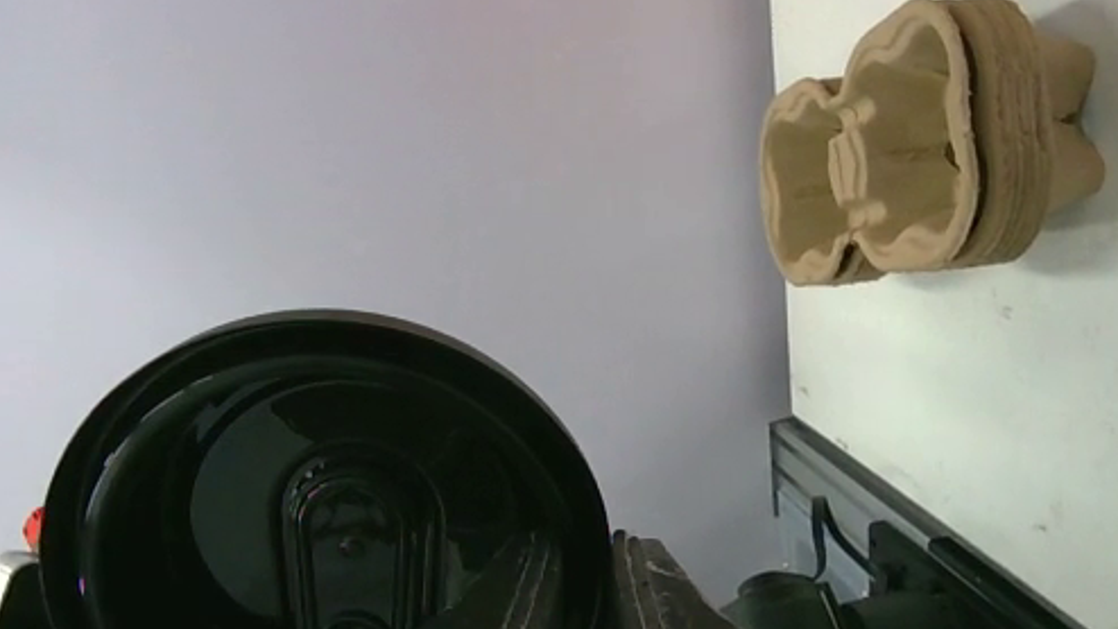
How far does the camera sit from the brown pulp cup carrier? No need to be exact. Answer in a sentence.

The brown pulp cup carrier lies at roughly 40 centimeters from the camera.

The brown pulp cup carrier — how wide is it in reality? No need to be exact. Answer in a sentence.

The real-world width of the brown pulp cup carrier is close to 10 centimeters.

